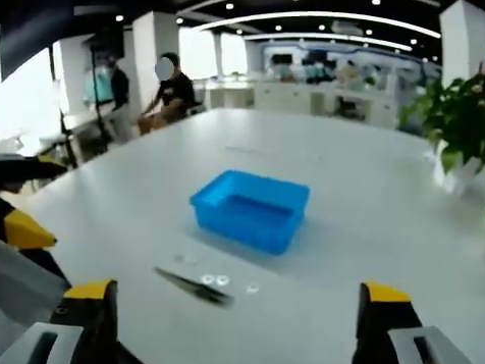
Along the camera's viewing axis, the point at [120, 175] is 53.3 centimetres out.
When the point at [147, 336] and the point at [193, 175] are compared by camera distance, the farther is the point at [193, 175].
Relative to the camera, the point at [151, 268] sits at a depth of 27.5 centimetres.
